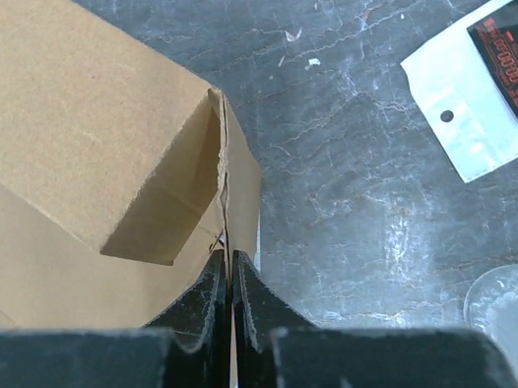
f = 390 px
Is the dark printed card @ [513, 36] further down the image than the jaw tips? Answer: no
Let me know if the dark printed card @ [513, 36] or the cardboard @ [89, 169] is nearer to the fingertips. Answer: the cardboard
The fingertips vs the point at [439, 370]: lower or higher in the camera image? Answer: higher
